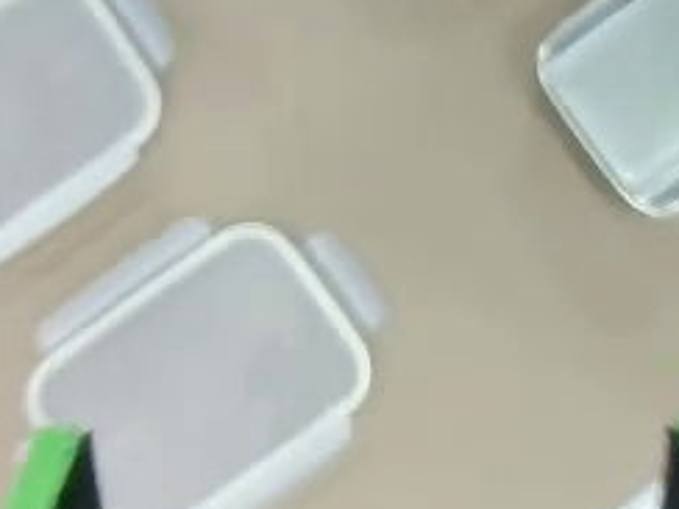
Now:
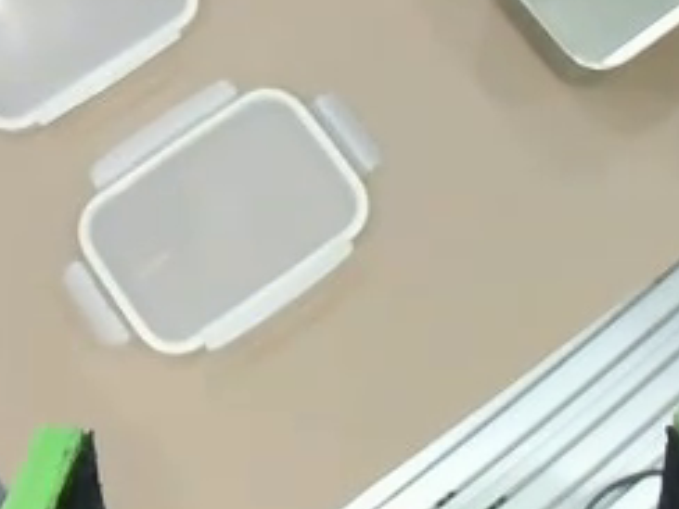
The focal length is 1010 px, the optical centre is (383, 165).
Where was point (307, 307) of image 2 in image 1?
[300, 492]
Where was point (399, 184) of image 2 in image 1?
[410, 344]
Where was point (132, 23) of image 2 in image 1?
[80, 139]
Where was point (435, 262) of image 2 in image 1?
[451, 439]
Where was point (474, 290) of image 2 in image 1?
[496, 470]
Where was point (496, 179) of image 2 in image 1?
[527, 336]
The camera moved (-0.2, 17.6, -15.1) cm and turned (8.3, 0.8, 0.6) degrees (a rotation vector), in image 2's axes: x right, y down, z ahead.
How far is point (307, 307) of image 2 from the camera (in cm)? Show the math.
In image 1: (300, 492)
Lens distortion: too large to triangulate
Depth by eye ≈ 68.9 cm
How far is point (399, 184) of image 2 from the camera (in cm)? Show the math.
In image 1: (410, 344)
Lens distortion: small
With the camera's turn undone = (410, 344) rotated by (-8.3, -0.8, -0.6) degrees = (399, 500)
Disparity in y = 500 - 184 = 316 px
Pixels from centre = 500 - 165 = 335 px
Depth = (focal length · move down - pixels from centre · move ahead) / disparity = (1010 · 17.6 - 335 · (-15.1)) / 316 = (17776 - (-5058.5)) / 316 = 22834.5 / 316 = 72.3 cm
